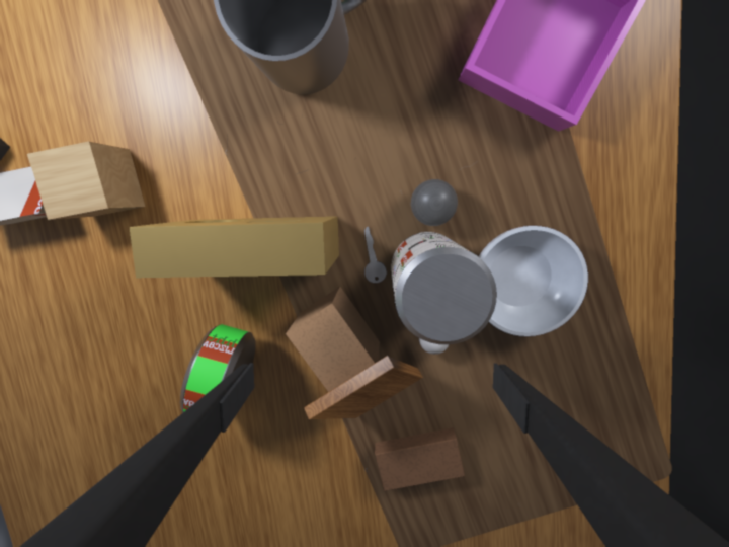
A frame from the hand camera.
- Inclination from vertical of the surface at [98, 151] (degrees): 0
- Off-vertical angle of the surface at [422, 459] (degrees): 90
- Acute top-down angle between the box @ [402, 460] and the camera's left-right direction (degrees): 14
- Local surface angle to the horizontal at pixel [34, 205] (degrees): 41
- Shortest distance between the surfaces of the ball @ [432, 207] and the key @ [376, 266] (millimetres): 44
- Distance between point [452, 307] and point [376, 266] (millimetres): 129
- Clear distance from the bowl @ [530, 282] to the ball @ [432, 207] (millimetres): 39
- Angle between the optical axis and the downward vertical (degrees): 11
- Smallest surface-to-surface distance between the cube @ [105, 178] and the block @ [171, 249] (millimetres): 45
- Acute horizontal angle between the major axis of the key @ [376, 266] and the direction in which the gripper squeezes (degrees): 71
